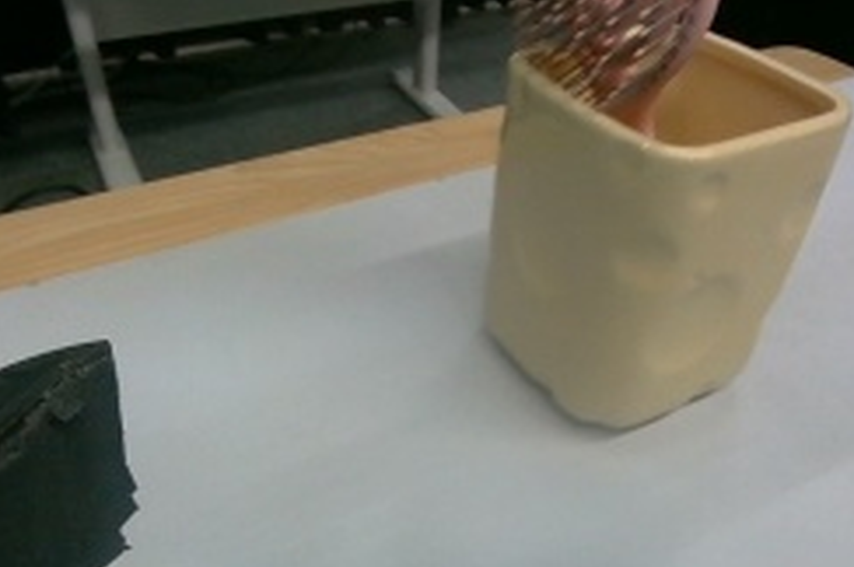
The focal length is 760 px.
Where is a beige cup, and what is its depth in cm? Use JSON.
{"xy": [652, 229], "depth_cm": 20.7}
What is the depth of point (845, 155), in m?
0.436
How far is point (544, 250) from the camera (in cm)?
24.3
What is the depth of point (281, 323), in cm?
30.7
